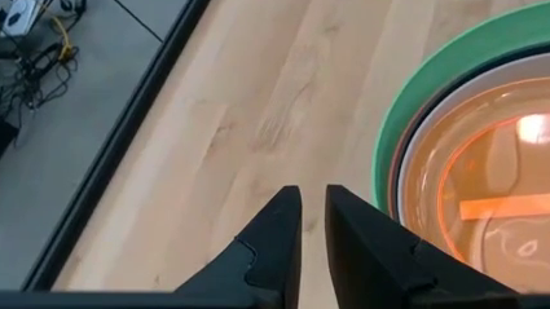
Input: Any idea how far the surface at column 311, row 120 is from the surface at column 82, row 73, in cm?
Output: About 235.3cm.
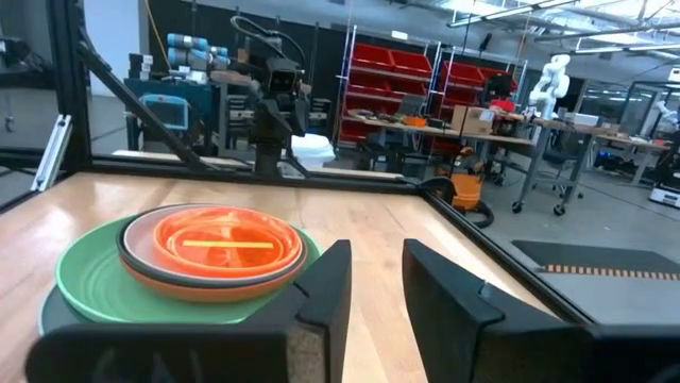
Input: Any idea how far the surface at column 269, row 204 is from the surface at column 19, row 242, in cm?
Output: About 33.9cm.
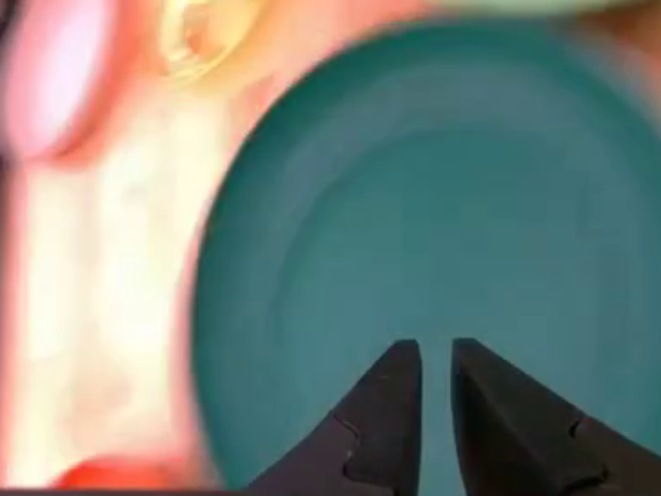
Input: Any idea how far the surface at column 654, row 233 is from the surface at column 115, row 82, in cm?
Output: About 44.2cm.
